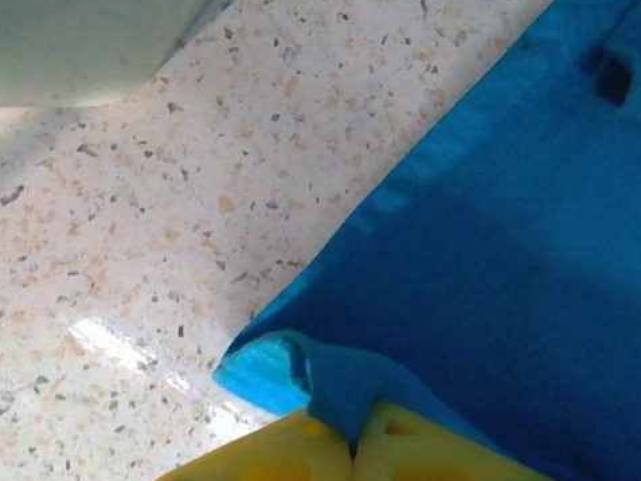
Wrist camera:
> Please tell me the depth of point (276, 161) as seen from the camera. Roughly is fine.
About 14 cm
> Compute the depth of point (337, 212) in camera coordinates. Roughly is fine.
About 15 cm
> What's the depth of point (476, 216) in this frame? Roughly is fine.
About 14 cm
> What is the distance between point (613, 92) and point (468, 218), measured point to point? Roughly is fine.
About 5 cm
